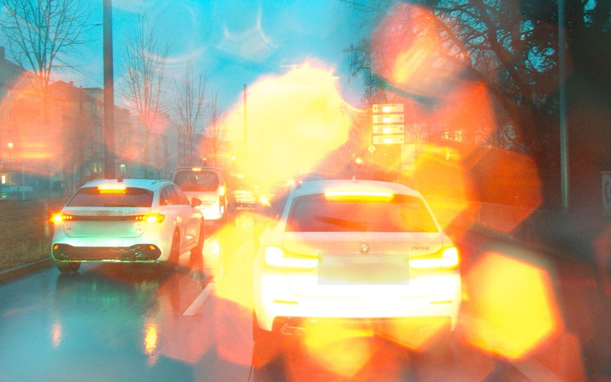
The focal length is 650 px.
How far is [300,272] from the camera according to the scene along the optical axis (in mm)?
5172

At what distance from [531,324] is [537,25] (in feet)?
38.6

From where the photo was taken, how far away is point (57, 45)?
15.5 meters

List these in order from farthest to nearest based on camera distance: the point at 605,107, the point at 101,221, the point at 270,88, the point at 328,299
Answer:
the point at 605,107 → the point at 101,221 → the point at 270,88 → the point at 328,299

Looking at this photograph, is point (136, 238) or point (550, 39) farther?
point (550, 39)

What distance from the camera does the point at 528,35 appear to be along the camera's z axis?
1510 centimetres

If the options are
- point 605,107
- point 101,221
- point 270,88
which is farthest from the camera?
point 605,107

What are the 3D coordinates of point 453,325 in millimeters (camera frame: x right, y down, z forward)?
(1160, 1005, 5125)

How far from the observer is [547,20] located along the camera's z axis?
14.9 metres

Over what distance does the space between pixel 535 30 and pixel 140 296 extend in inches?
450

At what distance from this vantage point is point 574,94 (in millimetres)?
15002

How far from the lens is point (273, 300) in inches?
202

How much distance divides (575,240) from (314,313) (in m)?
7.61

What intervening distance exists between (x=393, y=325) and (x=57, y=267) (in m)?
6.10

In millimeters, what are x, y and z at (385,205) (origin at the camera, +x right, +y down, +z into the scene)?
(638, 111, 5222)

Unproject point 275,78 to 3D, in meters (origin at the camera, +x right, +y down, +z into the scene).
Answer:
(-0.28, -1.00, 6.08)

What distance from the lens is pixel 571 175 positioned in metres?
13.2

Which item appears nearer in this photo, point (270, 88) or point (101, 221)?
point (270, 88)

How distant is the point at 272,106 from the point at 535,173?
44.3 ft

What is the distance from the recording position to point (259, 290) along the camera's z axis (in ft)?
16.7

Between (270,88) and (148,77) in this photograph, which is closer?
(270,88)

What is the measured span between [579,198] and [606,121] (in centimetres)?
181

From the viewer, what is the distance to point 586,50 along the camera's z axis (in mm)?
14381
